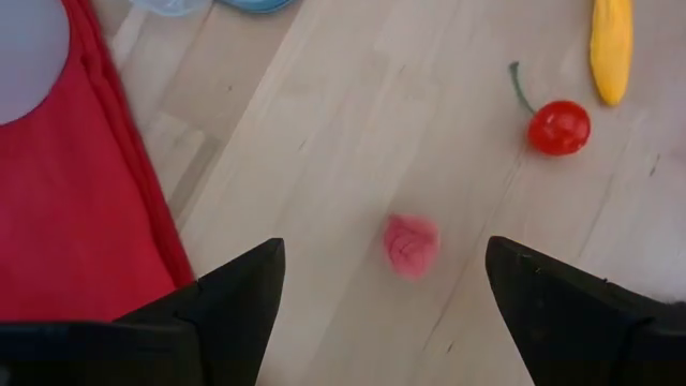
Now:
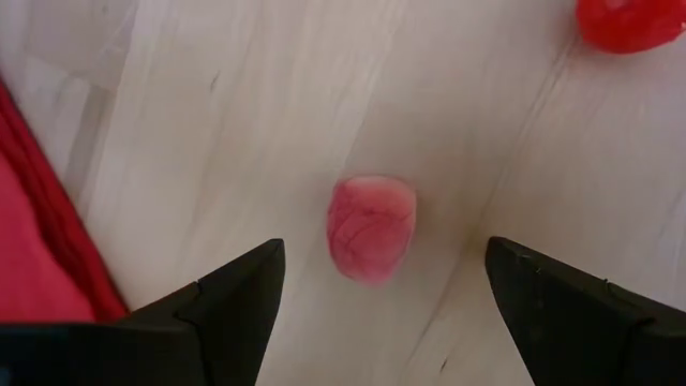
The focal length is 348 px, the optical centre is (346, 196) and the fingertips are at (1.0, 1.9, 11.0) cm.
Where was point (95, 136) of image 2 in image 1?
[202, 171]
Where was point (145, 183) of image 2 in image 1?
[236, 208]
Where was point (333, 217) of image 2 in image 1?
[390, 233]
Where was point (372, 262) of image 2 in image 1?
[416, 262]
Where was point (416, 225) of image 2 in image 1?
[440, 243]
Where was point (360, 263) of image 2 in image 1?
[409, 262]
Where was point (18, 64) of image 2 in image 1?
[151, 114]
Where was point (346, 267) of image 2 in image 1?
[400, 265]
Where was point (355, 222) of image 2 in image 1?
[405, 237]
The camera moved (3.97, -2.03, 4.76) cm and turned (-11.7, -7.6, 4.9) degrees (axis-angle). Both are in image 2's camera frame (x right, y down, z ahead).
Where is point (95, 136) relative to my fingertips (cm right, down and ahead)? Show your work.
Match in image 1: (202, 171)
Lens distortion: small
Corrected for the turn = (202, 171) rotated by (11.7, 7.6, -4.9) degrees = (245, 111)
Shift in x = 245 − 95 = 150 px
Pixels from centre = 245 − 346 = -101 px
Depth = (focal length × move right − pixels from centre × move ahead) ÷ shift = (348 × 3.97 − (-101) × 4.76) ÷ 150 = (1381.56 − (-480.76)) ÷ 150 = 1862.32 ÷ 150 = 12.4 cm
Right of the camera = (x − centre x) × depth ÷ focal length = (95 − 346) × 12.4 ÷ 348 = -8.9 cm
Down from the camera = (y − centre y) × depth ÷ focal length = (136 − 196) × 12.4 ÷ 348 = -2.1 cm
Offset = (right, down, depth) − fingertips = (-8.9, -2.1, 12.4) − (1.0, 1.9, 11.0) = (-9.9, -4.0, 1.4) cm
Is that point where the fingertips would close? no
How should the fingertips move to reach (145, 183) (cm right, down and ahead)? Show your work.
Match in image 1: (236, 208)
Lens distortion: small
Corrected for the turn = (236, 208) rotated by (11.7, 7.6, -4.9) degrees = (283, 144)
Shift in x = 283 − 145 = 138 px
Pixels from centre = 283 − 346 = -63 px
Depth = (focal length × move right − pixels from centre × move ahead) ÷ shift = (348 × 3.97 − (-63) × 4.76) ÷ 138 = (1381.56 − (-299.88)) ÷ 138 = 1681.44 ÷ 138 = 12.2 cm
Right of the camera = (x − centre x) × depth ÷ focal length = (145 − 346) × 12.2 ÷ 348 = -7.0 cm
Down from the camera = (y − centre y) × depth ÷ focal length = (183 − 196) × 12.2 ÷ 348 = -0.5 cm
Offset = (right, down, depth) − fingertips = (-7.0, -0.5, 12.2) − (1.0, 1.9, 11.0) = (-8.0, -2.4, 1.2) cm
Is that point where the fingertips would close? no
